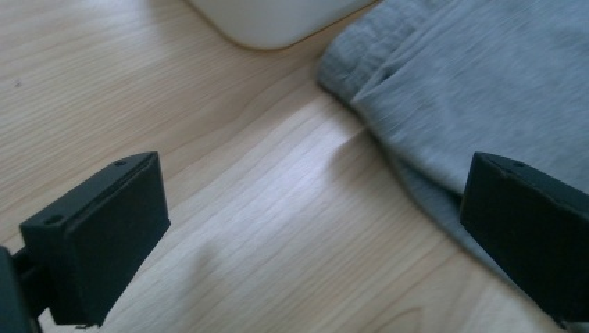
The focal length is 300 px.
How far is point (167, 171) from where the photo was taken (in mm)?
144

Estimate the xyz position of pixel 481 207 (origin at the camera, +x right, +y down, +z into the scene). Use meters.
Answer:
(0.049, 0.011, 0.079)

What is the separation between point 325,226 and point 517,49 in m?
0.130

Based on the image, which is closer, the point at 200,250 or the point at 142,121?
the point at 200,250

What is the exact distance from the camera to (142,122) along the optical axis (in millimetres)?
155

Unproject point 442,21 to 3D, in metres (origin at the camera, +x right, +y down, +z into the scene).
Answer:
(0.069, -0.068, 0.139)

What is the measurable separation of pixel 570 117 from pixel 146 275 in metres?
0.205

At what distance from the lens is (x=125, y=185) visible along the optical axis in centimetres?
6.8

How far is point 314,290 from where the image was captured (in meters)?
0.126

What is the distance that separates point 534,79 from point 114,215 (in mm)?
185

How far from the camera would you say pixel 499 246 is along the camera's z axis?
0.075 m

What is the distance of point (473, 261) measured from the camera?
0.448 feet

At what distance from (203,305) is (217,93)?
4.24 inches

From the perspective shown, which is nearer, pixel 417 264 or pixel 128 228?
pixel 128 228

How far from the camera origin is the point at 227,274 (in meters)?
0.126

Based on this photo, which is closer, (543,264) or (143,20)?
(543,264)

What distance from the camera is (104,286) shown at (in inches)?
2.43
